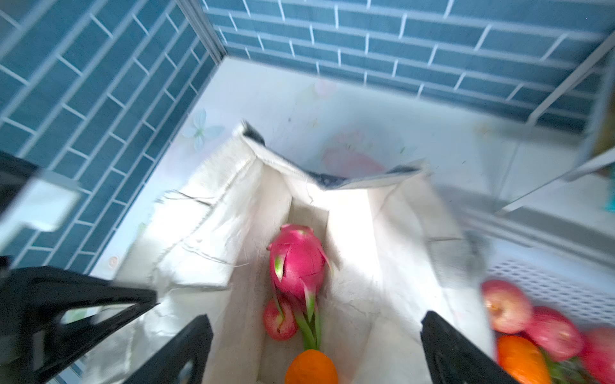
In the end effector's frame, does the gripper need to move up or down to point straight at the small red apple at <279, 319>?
down
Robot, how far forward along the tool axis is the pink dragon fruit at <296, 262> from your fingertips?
17.0cm
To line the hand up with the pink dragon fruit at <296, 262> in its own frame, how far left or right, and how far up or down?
left by 1.9cm; down by 12.0cm
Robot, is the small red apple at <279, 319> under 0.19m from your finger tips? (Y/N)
N
